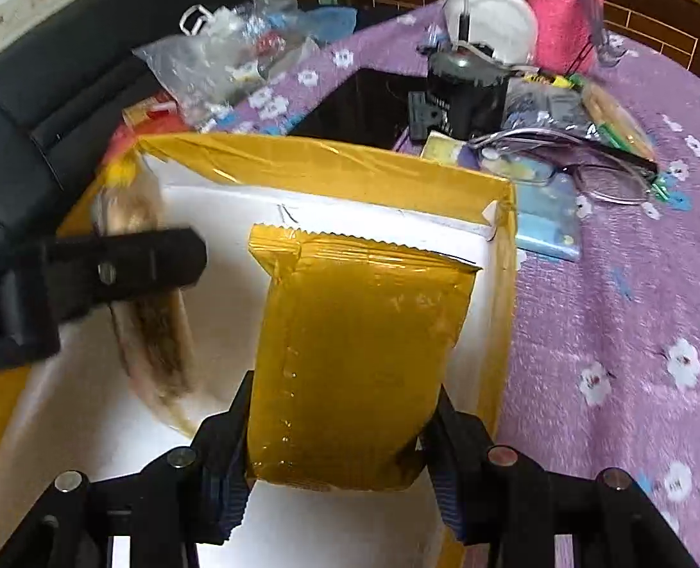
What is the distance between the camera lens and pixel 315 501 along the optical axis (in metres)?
0.14

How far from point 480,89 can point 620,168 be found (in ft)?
0.38

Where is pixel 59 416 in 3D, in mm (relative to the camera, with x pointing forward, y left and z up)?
(163, 157, -73)

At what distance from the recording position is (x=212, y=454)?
0.08 meters

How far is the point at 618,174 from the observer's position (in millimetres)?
223

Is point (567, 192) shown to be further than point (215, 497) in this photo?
Yes

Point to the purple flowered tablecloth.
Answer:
(697,295)

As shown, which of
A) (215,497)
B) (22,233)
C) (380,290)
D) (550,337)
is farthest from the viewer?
(22,233)

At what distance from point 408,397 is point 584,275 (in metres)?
0.15

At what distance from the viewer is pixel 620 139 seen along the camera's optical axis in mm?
209

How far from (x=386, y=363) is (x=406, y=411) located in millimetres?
13

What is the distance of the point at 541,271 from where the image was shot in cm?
19.6

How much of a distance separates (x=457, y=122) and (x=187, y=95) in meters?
0.72

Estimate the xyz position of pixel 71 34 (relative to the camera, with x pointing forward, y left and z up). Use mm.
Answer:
(669, 714, 640)

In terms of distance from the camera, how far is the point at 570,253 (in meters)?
0.19

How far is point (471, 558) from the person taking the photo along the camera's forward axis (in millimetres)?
124

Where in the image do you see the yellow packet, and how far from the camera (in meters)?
(353, 359), 0.088 meters

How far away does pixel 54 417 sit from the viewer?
16.2 cm

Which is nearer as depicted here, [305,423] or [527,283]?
[305,423]
